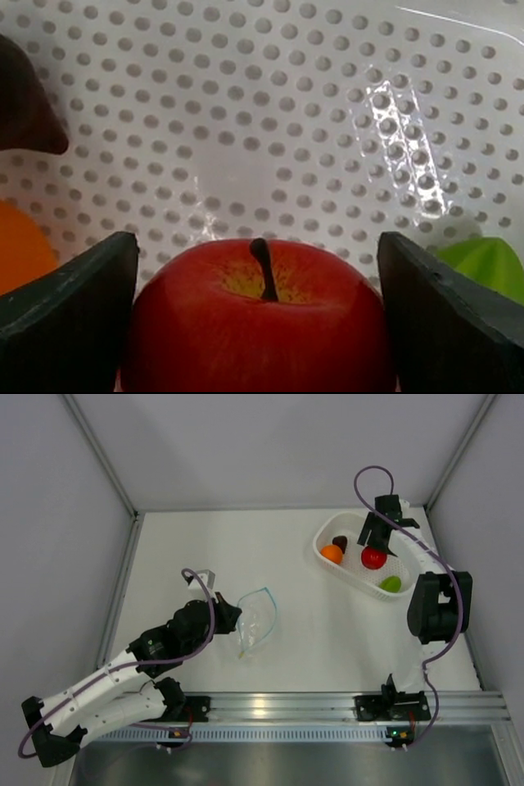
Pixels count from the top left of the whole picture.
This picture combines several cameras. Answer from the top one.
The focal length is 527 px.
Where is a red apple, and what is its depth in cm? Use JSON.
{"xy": [257, 366], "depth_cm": 9.9}
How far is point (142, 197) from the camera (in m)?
0.249
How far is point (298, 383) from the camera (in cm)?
9.9
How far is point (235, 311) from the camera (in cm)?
10.8
